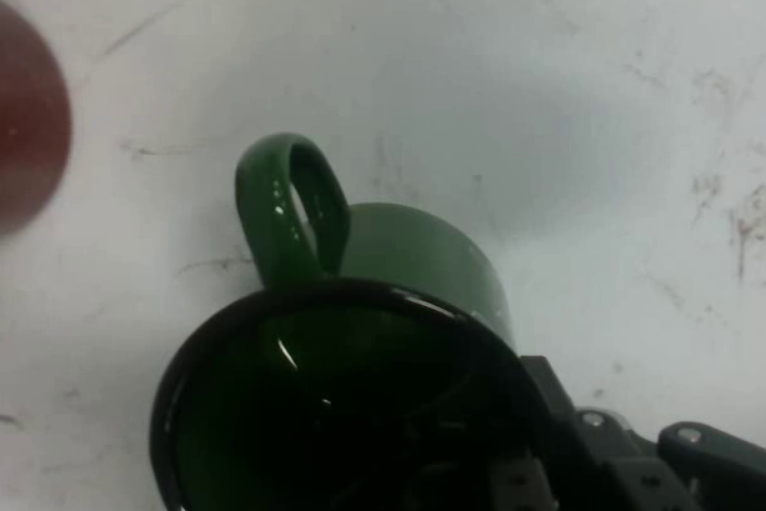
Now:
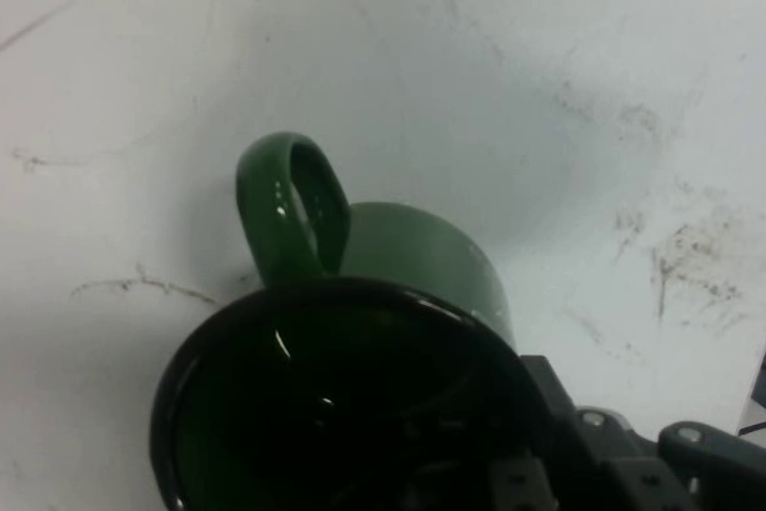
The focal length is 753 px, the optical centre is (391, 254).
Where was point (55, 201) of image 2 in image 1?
[161, 188]
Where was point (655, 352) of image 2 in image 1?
[736, 313]
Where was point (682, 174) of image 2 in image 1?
[757, 135]
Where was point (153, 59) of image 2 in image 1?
[247, 51]
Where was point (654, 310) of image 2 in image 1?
[733, 271]
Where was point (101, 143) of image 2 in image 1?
[202, 131]
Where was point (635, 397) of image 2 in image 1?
[718, 359]
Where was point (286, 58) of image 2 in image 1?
[370, 43]
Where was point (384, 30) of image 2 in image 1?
[461, 12]
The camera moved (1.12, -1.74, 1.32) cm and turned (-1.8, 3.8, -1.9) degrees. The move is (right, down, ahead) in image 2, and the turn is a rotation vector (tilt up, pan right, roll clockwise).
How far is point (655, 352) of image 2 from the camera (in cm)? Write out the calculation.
In image 1: (736, 313)
Lens distortion: small
Corrected for the turn = (736, 313) rotated by (1.8, -3.8, 1.9) degrees = (675, 298)
Parallax in y = 298 − 352 = -54 px
Pixels from centre = 298 − 254 = 44 px
Depth = (focal length × move down − pixels from centre × move ahead) ÷ parallax = (753 × (-1.74) − 44 × 1.32) ÷ (-54) = (-1310.22 − 58.08) ÷ (-54) = -1368.3 ÷ (-54) = 25.3 cm
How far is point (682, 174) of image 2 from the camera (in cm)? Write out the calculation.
In image 1: (757, 135)
Lens distortion: small
Corrected for the turn = (757, 135) rotated by (1.8, -3.8, 1.9) degrees = (703, 126)
Parallax in y = 126 − 174 = -48 px
Pixels from centre = 126 − 254 = -128 px
Depth = (focal length × move down − pixels from centre × move ahead) ÷ parallax = (753 × (-1.74) − (-128) × 1.32) ÷ (-48) = (-1310.22 − (-168.96)) ÷ (-48) = -1141.26 ÷ (-48) = 23.8 cm
